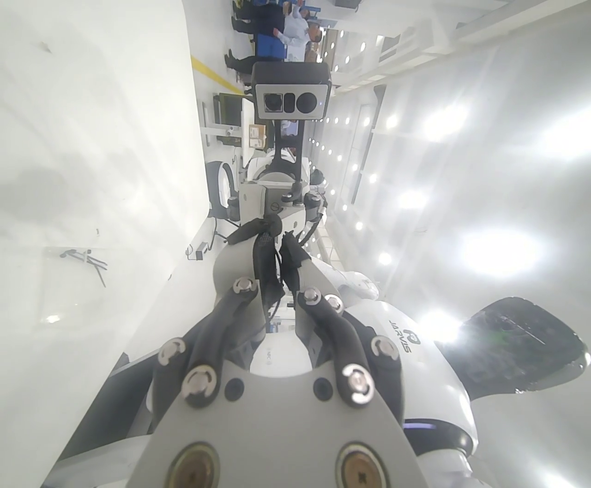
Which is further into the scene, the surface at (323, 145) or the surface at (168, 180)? The surface at (323, 145).
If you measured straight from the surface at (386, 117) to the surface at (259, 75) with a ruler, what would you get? Roughly 6.32 metres.
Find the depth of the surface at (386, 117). Roughly 5.12 metres.
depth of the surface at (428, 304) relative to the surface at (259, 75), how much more Roughly 3.94 metres.
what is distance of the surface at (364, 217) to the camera Roughly 5.77 metres.
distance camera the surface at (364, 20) Roughly 4.37 metres.
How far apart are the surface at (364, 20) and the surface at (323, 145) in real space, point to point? Roughly 2.77 metres.
